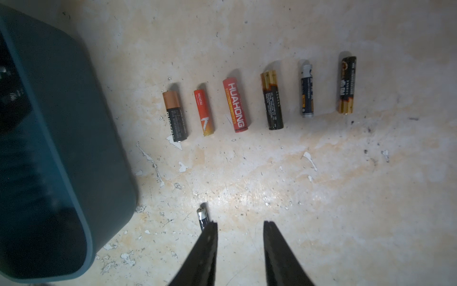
Q: How far forward of the tool tip is the lone battery @ (203, 217), along the tool axis (centimeters)? No need to be exact. Write numbers in words.
A: six centimetres
Q: What's the sideways correction so the jaws line up with the lone battery @ (203, 217) (centimeters)? No need to be exact. Write numbers in words.
A: left four centimetres
